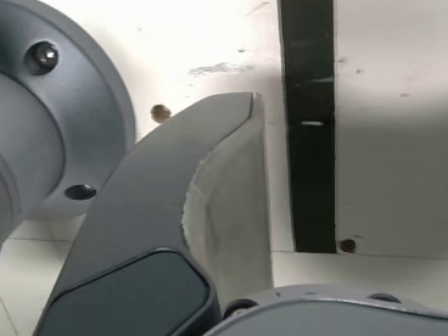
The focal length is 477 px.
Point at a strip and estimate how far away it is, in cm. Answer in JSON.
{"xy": [308, 70], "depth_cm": 18.2}
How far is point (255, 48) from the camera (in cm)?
18.0
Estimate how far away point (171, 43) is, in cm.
18.4
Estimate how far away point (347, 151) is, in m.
0.196
